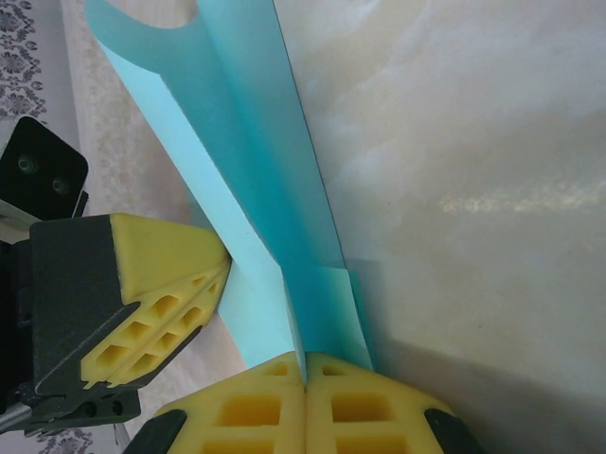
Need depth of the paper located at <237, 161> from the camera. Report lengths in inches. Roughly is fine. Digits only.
4
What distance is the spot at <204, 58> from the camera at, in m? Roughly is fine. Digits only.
0.11
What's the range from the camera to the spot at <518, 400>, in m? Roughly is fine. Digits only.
0.06
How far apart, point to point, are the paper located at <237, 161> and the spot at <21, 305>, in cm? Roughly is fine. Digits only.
9
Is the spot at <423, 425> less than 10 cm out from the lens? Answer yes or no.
yes
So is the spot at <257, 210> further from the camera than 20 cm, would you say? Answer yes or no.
no
